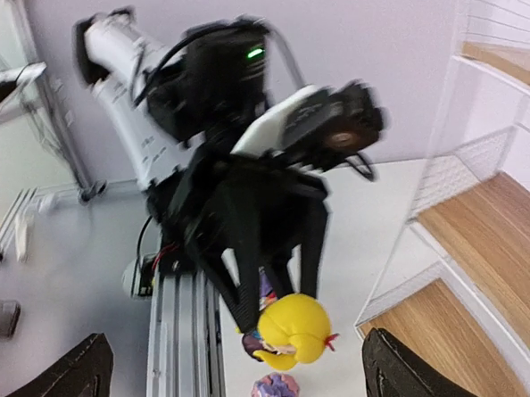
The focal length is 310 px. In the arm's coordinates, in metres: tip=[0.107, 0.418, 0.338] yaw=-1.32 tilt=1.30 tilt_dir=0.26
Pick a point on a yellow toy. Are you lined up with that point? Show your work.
Yellow toy: at (294, 326)
Where the gripper would land, going straight down: below the picture
Offset right in the picture ≈ 0.025 m
Offset up in the picture ≈ 0.021 m
Picture right, in the arm's axes = (cos(yaw), sin(yaw)) = (cos(-1.32), sin(-1.32)) = (0.248, -0.969)
Picture up, in the arm's axes = (-sin(yaw), cos(yaw)) = (0.969, 0.248)
Move = offset right × picture right + offset up × picture up = 0.025 × (0.248, -0.969) + 0.021 × (0.969, 0.248) = (0.027, -0.019) m
Target = tip + move = (0.107, 0.418) + (0.027, -0.019) = (0.134, 0.399) m
Length of the move = √(0.027² + (-0.019)²) = 0.033 m
Lined up (within 0.02 m)? 0.033 ≥ 0.02, so no
